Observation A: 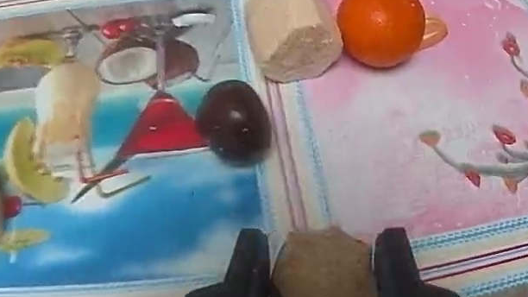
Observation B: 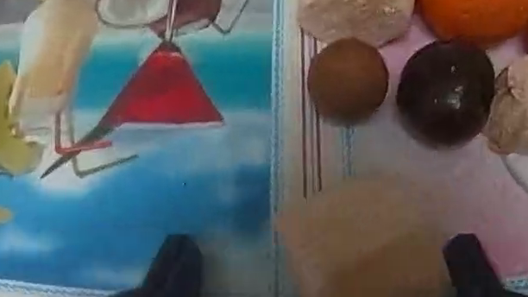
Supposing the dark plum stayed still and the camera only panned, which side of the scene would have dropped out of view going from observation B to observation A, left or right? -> left
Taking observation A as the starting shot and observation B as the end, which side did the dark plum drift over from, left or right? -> left
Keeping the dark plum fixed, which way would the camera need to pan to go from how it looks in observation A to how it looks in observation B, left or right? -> left
